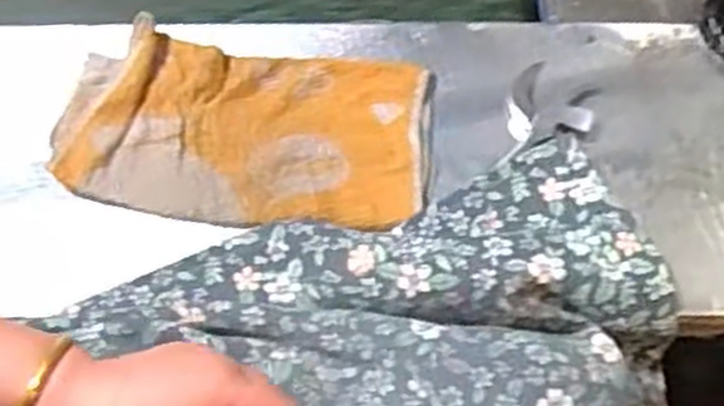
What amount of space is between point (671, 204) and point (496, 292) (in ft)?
0.50

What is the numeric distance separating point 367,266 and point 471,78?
0.17 metres

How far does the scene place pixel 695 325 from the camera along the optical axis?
0.62m

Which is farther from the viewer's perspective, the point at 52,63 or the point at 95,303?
the point at 52,63

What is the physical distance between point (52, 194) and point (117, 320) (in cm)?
14.7

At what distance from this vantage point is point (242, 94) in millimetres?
681

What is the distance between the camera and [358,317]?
1.913 ft

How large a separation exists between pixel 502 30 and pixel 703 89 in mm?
147

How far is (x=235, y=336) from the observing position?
57.3 centimetres

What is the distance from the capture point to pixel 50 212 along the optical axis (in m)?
0.68

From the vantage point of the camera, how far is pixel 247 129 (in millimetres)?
672

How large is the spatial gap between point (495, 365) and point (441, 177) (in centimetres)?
14.0

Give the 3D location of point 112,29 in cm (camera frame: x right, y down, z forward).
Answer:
(-17.9, -12.4, 68.6)

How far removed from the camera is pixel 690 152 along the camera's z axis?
0.67 m

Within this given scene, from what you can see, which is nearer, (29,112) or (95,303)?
(95,303)

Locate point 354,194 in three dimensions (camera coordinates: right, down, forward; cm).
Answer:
(-0.5, -0.5, 64.8)

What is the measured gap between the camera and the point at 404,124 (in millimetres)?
668

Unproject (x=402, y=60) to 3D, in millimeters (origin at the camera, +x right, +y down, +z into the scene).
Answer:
(28, -101, 686)

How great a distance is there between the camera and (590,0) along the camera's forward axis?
28.67 inches

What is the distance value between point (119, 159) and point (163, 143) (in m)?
0.03

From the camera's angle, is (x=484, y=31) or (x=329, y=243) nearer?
(x=329, y=243)
